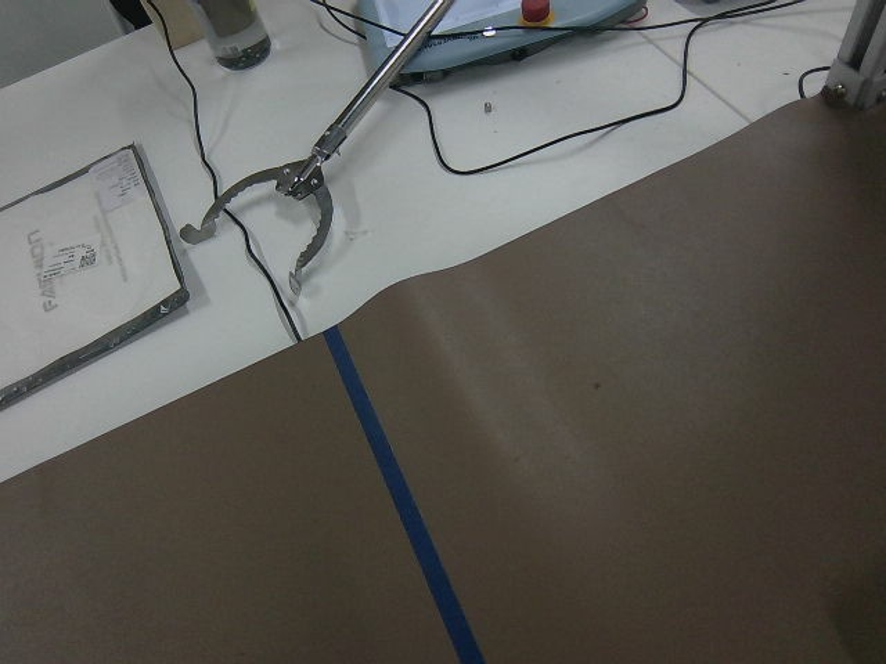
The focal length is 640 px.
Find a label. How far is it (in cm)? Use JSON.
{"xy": [118, 183], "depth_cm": 68.6}
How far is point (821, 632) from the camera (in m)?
0.269
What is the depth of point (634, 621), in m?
0.284
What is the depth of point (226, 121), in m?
0.715
